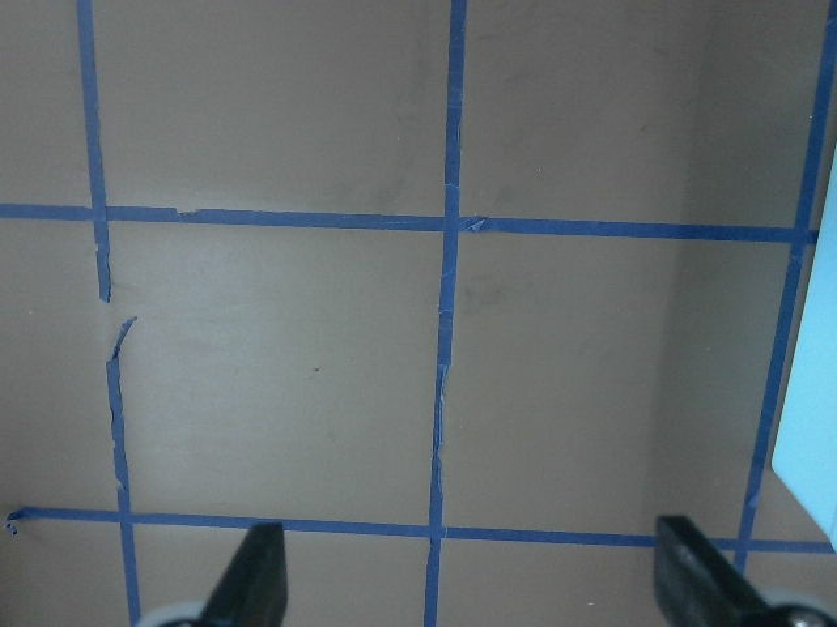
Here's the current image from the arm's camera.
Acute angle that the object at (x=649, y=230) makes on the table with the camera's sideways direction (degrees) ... 2
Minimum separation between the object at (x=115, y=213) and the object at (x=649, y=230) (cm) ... 1.3
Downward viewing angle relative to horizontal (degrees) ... 76
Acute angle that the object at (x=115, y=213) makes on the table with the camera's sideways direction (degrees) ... 2
